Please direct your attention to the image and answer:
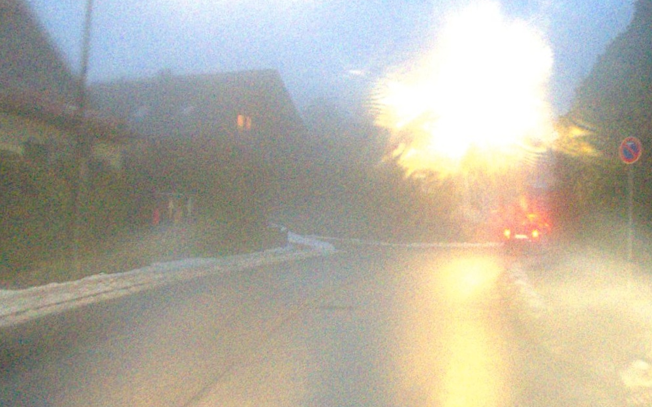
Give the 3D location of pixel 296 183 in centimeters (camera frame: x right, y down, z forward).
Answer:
(-149, -98, 5486)

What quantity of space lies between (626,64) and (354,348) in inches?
700

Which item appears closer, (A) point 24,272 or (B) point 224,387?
(B) point 224,387

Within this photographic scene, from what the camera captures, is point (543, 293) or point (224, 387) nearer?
point (224, 387)

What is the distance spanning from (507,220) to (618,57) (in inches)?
803

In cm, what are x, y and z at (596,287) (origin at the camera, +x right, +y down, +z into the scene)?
(513, 154, 1963)

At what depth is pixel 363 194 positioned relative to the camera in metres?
56.1

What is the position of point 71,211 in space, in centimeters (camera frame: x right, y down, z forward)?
(-483, 15, 2082)

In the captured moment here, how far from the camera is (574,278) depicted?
24.7 meters

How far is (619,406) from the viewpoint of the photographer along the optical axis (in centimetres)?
851

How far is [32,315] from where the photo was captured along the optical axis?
49.5ft

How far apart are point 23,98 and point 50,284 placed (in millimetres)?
4445

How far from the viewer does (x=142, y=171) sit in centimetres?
3483

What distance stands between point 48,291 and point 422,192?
4074cm

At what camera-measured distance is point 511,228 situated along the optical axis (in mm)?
47387

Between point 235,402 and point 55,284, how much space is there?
1161 cm

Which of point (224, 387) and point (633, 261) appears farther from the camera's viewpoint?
point (633, 261)

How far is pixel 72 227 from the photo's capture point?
2085 centimetres

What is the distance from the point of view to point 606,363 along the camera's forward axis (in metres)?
10.5

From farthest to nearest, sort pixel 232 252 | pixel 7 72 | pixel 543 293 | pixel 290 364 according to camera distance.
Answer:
pixel 232 252, pixel 7 72, pixel 543 293, pixel 290 364

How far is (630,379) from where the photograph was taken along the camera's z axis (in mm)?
9202

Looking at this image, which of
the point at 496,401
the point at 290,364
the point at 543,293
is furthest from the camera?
the point at 543,293

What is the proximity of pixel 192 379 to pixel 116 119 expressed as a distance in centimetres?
1700
